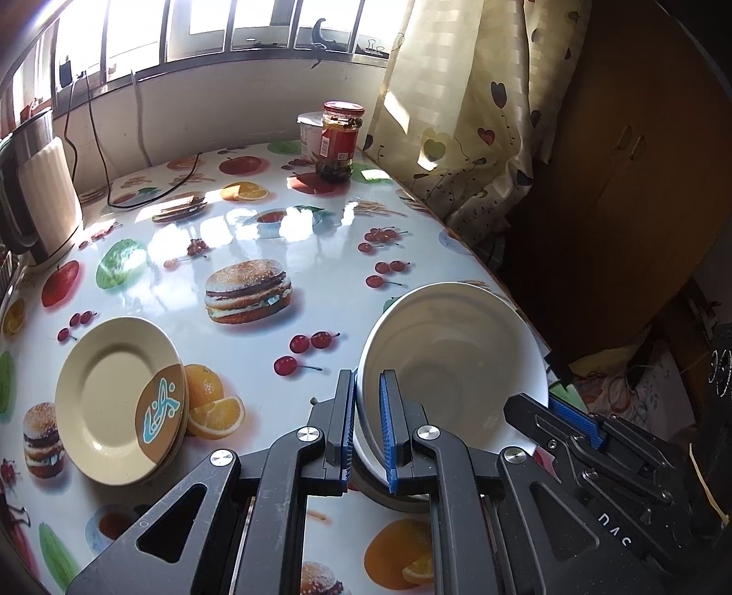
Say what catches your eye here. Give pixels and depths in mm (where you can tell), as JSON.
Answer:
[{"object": "kettle", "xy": [41, 201]}, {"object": "jar", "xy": [341, 142], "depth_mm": 387}, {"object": "table", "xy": [274, 237], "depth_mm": 331}]

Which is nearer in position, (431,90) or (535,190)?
(431,90)

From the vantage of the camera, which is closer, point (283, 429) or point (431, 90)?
point (283, 429)

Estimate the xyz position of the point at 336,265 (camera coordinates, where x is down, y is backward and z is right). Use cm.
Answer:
(-4.9, -32.2, -3.1)

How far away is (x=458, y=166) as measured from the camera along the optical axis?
0.552 meters

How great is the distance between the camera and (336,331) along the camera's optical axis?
268 millimetres

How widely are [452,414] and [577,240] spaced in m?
0.913

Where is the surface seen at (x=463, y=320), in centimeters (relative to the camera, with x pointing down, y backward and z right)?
(0.8, -15.7, 5.8)

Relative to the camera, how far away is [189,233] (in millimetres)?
310

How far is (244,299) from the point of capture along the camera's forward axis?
0.267 m

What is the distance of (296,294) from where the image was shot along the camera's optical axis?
0.933ft

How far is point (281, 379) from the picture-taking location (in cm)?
22.7

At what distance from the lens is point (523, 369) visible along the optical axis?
0.145 metres

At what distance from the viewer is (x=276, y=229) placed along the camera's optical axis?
0.341 meters

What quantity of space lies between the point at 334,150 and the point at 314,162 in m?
0.097

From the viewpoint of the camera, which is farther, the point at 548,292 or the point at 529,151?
the point at 548,292

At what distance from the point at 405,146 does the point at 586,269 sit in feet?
2.341

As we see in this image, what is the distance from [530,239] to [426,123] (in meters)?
0.621
